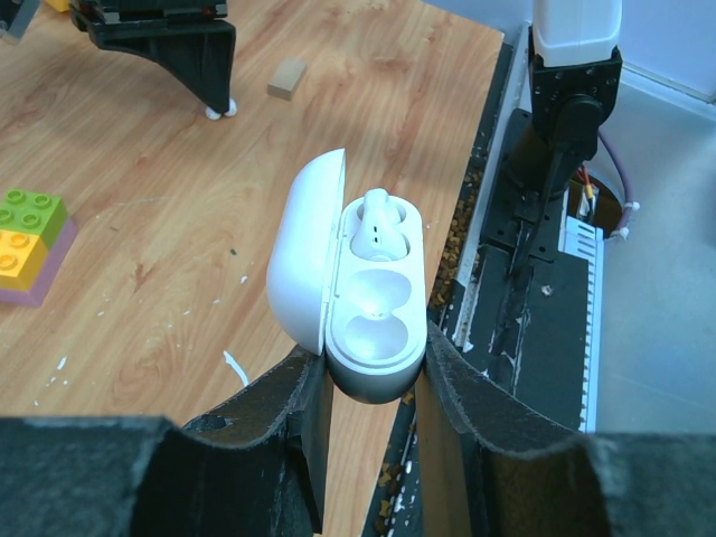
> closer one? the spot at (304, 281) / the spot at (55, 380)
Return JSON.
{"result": "spot at (304, 281)"}
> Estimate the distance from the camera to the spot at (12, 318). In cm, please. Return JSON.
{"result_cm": 31.7}
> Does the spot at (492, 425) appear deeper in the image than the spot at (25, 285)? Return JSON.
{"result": false}
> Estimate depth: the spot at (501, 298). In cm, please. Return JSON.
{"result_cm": 39.5}
